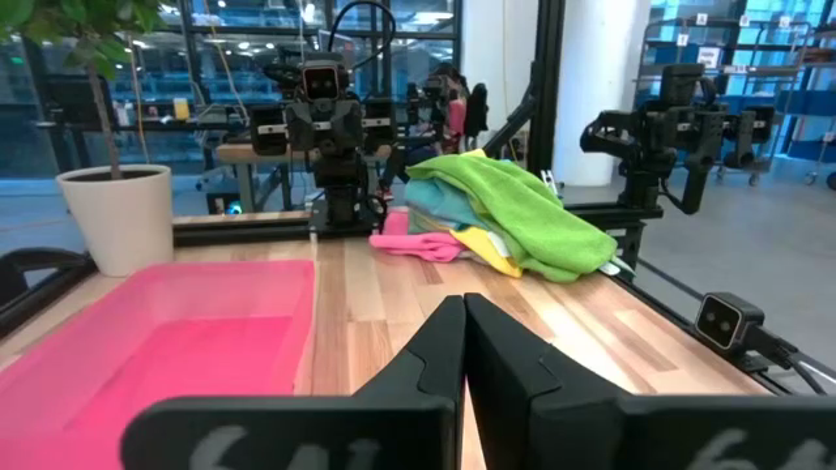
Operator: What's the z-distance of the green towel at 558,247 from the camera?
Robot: 0.567 metres, roughly.
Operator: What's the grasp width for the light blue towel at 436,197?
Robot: Looks like 0.057 metres.
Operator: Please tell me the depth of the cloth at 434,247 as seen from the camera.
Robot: Its depth is about 0.650 metres.
